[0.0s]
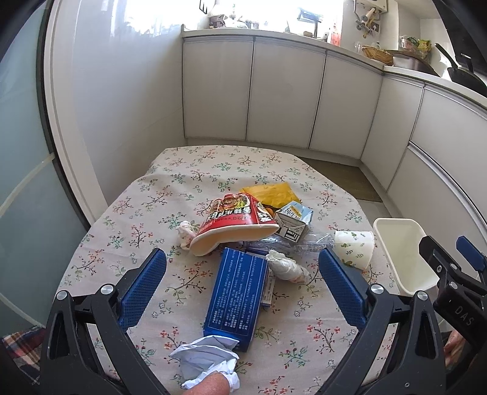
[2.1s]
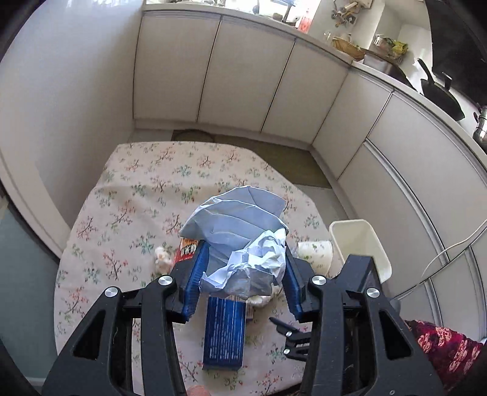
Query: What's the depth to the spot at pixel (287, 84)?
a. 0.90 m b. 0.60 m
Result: a
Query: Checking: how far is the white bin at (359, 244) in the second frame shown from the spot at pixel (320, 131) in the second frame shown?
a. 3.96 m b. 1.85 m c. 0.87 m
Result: c
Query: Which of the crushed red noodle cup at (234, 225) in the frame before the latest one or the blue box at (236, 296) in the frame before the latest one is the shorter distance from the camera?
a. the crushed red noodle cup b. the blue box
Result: b
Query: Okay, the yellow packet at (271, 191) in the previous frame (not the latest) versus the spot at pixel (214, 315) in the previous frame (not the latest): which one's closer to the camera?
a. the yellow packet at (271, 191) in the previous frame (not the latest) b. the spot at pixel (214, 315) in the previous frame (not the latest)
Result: b
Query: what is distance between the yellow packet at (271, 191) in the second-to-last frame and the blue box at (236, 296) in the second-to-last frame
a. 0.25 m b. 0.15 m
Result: a
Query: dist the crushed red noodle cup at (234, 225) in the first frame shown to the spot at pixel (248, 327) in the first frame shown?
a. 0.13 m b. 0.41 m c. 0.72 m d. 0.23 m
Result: a
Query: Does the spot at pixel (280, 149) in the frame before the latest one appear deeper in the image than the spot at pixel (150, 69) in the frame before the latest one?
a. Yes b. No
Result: a
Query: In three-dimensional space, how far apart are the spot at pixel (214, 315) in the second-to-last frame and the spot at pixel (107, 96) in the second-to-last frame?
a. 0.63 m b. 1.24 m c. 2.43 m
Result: a
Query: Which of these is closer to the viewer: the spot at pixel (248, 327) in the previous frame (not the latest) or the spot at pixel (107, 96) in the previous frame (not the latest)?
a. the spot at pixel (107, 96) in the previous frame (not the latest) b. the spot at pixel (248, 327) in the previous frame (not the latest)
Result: b
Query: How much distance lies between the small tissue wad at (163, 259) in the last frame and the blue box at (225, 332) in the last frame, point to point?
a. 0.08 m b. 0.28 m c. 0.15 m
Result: c
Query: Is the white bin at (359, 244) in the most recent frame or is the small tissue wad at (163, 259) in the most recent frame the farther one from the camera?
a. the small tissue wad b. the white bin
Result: b
